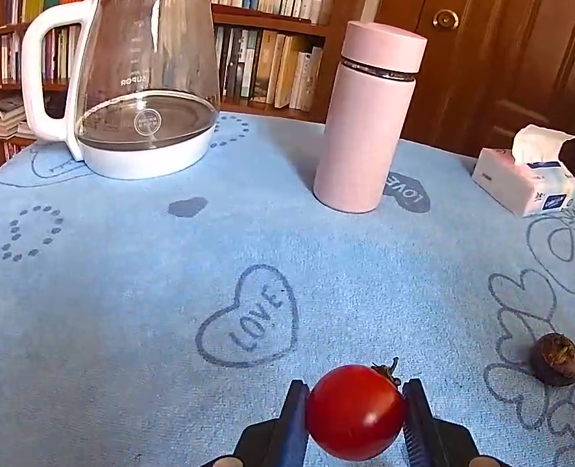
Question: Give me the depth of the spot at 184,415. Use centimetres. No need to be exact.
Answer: 18

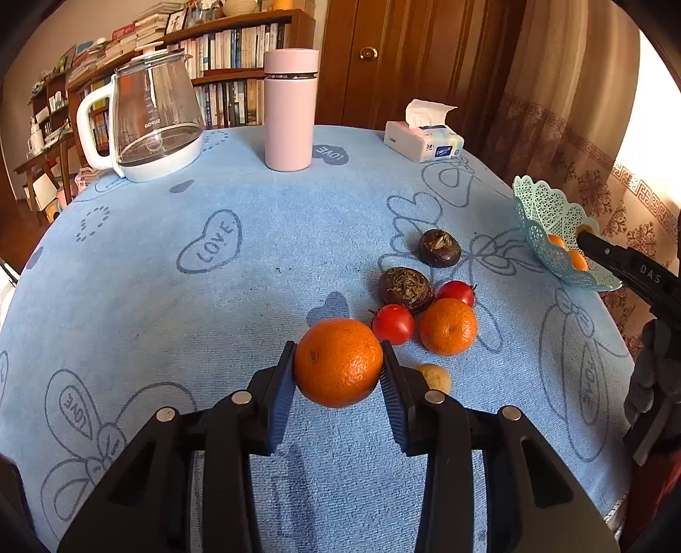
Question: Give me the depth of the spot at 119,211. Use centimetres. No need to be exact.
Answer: 23

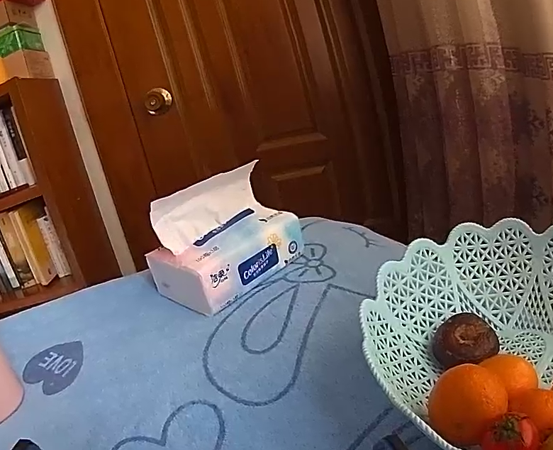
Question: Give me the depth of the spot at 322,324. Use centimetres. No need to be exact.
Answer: 32

